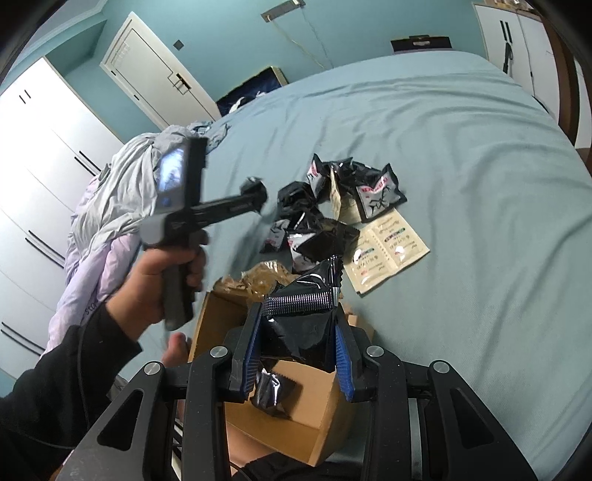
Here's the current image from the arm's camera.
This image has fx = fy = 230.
Determine whether the black packet at 300,333 is positioned farther from the camera than the box at 296,418. Write 1 for yes and 0 for no. 0
dist the black packet at 300,333 to the box at 296,418? 178 millimeters
Say the depth of pixel 430,175. 264 millimeters
Estimate the distance between the camera and pixel 116,197. 630 millimeters
Is pixel 134,311 nearer than 360 millimeters to the camera or not? Write 1 for yes and 0 for no. 1
Using depth, how far is pixel 192,315 from pixel 430,175? 360 millimeters
So how far is pixel 134,311 from pixel 116,197? 696 millimeters
